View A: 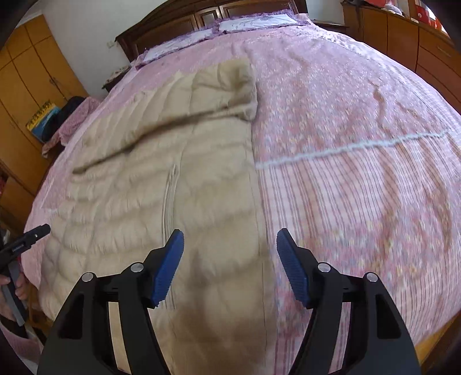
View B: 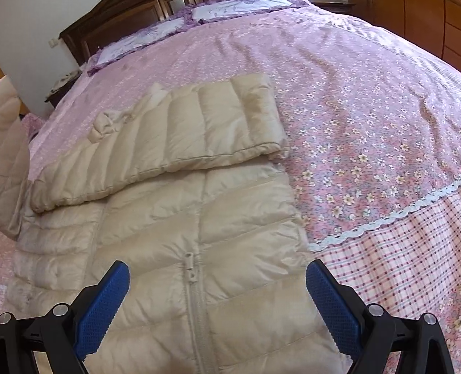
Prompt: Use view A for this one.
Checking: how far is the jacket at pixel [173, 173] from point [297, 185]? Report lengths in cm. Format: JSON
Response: {"result_cm": 14.7}

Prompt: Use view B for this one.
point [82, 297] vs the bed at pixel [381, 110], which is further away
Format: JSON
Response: {"result": "bed at pixel [381, 110]"}

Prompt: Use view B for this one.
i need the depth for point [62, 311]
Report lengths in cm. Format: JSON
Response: {"result_cm": 5.5}

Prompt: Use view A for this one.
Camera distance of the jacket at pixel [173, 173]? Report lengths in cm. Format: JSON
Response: {"result_cm": 21.3}

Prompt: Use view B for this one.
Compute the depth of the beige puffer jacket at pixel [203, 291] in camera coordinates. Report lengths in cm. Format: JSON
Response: {"result_cm": 15.3}

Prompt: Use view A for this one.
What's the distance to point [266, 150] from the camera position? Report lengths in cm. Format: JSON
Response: {"result_cm": 21.2}

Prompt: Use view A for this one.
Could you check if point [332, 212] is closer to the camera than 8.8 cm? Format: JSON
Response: {"result": false}

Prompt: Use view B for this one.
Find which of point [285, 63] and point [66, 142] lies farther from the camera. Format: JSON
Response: {"result": "point [66, 142]"}

